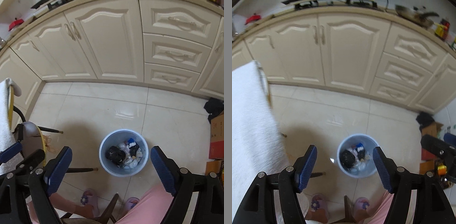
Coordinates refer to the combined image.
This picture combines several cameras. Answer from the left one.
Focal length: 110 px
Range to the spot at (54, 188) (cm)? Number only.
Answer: 6.5
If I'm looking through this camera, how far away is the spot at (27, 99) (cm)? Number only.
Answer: 103.9
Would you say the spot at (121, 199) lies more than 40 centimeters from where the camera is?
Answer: yes
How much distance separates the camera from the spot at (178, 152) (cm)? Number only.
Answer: 66.9
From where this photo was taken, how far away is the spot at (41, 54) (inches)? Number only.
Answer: 29.9
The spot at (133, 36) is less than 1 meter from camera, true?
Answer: yes
